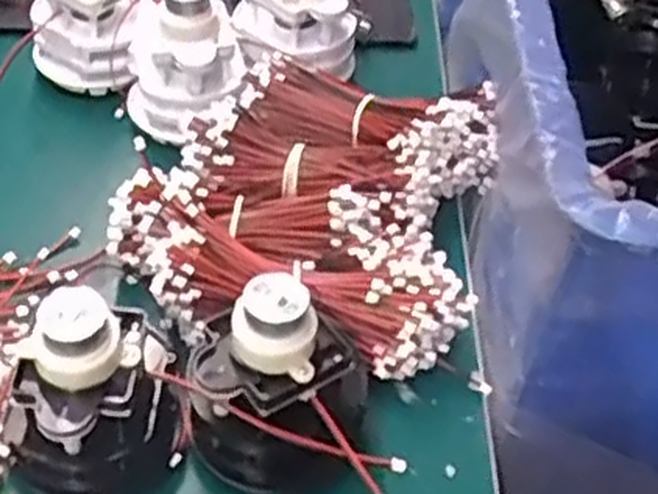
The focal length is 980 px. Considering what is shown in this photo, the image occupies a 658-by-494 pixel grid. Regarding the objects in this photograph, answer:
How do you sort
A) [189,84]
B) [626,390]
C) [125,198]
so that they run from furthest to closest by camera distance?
[189,84] > [125,198] > [626,390]

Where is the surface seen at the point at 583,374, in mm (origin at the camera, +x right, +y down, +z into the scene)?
(100, 50, 398)

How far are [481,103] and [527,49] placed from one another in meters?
0.077

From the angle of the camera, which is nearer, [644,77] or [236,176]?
[236,176]

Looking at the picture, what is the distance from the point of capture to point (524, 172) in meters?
0.383

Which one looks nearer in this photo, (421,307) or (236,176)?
(421,307)

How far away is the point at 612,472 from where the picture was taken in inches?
17.20

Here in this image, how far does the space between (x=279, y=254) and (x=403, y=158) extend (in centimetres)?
7.6

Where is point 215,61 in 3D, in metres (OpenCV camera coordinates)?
(-0.059, -0.097, 0.506)

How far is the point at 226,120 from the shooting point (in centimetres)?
48.5

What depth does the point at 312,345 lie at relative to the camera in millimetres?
364

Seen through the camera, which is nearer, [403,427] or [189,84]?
[403,427]

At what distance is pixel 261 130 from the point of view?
505 millimetres

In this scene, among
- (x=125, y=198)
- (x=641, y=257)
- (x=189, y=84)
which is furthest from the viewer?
(x=189, y=84)

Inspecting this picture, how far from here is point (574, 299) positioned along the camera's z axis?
0.367 meters

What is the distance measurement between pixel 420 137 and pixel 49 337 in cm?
20.9

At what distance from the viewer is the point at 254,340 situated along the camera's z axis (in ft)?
1.158

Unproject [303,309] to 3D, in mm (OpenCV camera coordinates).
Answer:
(-9, 22, 350)

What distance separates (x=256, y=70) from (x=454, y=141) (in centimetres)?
11.4

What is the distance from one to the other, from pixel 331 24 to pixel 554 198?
0.232 m

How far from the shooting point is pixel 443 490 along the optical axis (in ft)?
1.332

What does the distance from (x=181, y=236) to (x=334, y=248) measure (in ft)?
0.230

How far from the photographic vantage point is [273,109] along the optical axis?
0.516 meters
